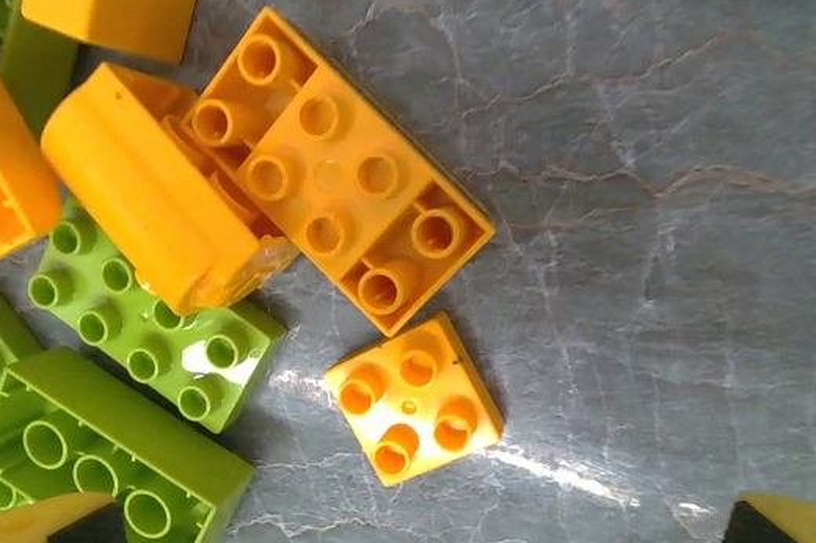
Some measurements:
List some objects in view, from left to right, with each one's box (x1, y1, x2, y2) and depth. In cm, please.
1. green toy block: [28, 201, 286, 433]; 15.0 cm
2. orange toy block: [42, 64, 298, 315]; 11.9 cm
3. orange toy block: [185, 8, 494, 336]; 12.2 cm
4. orange toy block: [325, 312, 504, 487]; 13.9 cm

